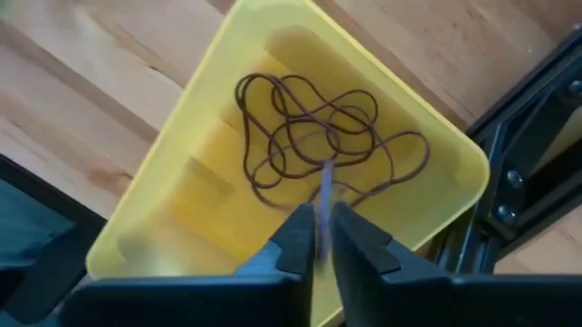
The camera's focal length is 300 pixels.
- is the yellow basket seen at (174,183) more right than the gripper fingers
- No
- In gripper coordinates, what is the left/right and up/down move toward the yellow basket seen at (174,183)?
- Left 100 millimetres, then down 33 millimetres
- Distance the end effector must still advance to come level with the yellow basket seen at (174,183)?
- Roughly 99 millimetres
